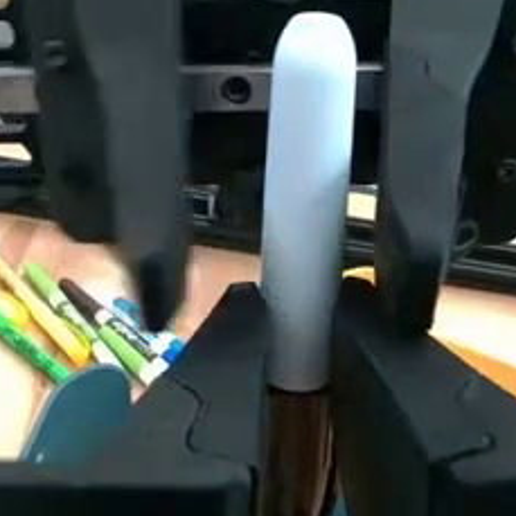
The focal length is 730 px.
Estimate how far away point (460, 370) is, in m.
0.074
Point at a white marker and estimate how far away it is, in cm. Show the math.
Location: (314, 61)
Edge pixels: (293, 391), (318, 13)
Apparent span = sqrt((318 - 293)^2 + (391 - 13)^2) = 379 px
Physical span: about 5.0 cm
Depth = focal length * physical span / apparent span = 730 * 5.0 / 379 = 9.6 cm
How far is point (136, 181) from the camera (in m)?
0.093
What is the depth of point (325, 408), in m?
0.094
